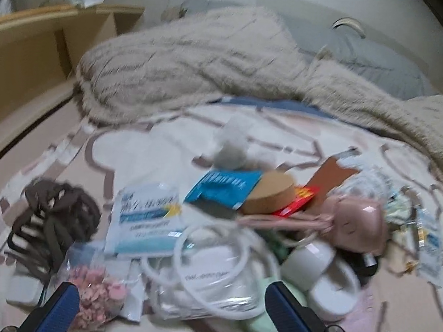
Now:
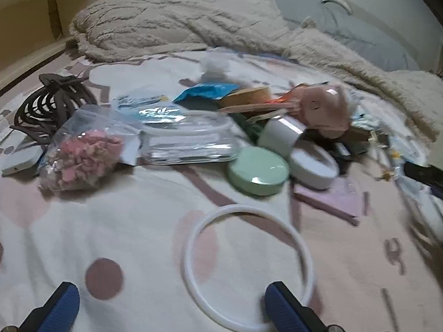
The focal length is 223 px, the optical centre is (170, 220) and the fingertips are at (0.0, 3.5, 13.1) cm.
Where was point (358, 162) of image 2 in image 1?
[382, 257]
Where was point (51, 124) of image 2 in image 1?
[47, 251]
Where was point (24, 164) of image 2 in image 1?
[27, 303]
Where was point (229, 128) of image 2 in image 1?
[248, 255]
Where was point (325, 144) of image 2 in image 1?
[352, 256]
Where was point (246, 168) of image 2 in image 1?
[266, 323]
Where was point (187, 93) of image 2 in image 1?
[200, 192]
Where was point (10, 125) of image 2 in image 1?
[7, 234]
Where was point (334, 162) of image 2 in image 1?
[357, 282]
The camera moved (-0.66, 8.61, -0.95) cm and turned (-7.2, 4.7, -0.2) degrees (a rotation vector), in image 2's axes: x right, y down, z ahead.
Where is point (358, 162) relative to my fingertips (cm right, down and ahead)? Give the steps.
In image 1: (382, 257)
Lens distortion: too large to triangulate
Depth ≈ 18.4 cm
Right of the camera ≈ 21.9 cm
Down from the camera ≈ -6.8 cm
Offset = (right, down, depth) - fingertips = (21.9, -6.8, 18.4) - (0.0, 3.5, 13.1) = (21.9, -10.3, 5.3) cm
Would the fingertips close on that exact spot? no
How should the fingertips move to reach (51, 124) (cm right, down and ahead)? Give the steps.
In image 1: (47, 251)
Lens distortion: too large to triangulate
Depth ≈ 15.7 cm
Right of the camera ≈ -10.0 cm
Down from the camera ≈ -8.1 cm
Offset = (right, down, depth) - fingertips = (-10.0, -8.1, 15.7) - (0.0, 3.5, 13.1) = (-10.0, -11.6, 2.6) cm
Would the fingertips close on that exact spot? no
